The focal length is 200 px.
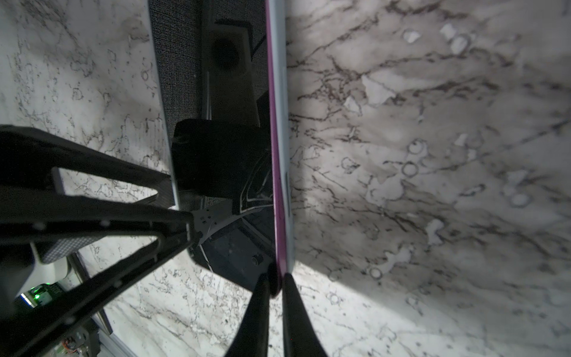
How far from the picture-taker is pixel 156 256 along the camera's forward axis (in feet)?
0.287

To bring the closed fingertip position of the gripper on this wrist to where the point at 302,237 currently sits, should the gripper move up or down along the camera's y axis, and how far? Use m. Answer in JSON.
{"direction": "up", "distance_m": 0.019}

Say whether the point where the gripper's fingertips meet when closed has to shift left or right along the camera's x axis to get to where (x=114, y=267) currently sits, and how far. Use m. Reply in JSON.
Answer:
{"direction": "left", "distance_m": 0.064}

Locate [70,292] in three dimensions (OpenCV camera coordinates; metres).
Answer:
(-0.077, 0.042, 0.074)

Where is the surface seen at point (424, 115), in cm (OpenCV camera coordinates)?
(5.3, -1.9, 7.2)

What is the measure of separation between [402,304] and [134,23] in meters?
0.200

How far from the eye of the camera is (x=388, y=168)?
0.263ft

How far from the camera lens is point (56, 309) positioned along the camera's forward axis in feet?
0.229

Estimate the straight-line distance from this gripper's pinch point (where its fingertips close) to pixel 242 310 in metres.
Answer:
0.059

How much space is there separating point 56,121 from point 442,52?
280 millimetres

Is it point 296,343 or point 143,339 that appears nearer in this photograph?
point 296,343

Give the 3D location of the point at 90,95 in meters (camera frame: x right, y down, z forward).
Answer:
(-0.142, -0.054, 0.151)

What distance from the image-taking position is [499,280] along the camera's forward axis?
7.4cm

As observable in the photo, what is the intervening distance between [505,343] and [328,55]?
126mm

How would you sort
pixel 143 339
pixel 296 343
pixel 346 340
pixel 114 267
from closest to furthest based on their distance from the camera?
pixel 296 343, pixel 114 267, pixel 346 340, pixel 143 339

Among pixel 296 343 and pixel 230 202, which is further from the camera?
pixel 230 202

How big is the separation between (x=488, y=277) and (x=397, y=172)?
49mm

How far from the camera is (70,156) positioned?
10.2 cm

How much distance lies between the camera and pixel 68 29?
0.144 metres

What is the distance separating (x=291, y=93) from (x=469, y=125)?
65 millimetres

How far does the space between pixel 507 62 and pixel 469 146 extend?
2.5 cm

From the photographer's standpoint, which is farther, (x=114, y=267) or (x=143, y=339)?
(x=143, y=339)

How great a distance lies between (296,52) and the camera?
8.5 centimetres

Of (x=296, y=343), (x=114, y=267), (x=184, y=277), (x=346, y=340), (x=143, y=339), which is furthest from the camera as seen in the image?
(x=143, y=339)

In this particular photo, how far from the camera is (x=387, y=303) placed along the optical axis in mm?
93

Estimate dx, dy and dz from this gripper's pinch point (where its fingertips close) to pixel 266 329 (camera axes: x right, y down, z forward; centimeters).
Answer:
(-0.3, -0.2, -2.8)

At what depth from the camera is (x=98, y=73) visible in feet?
0.462
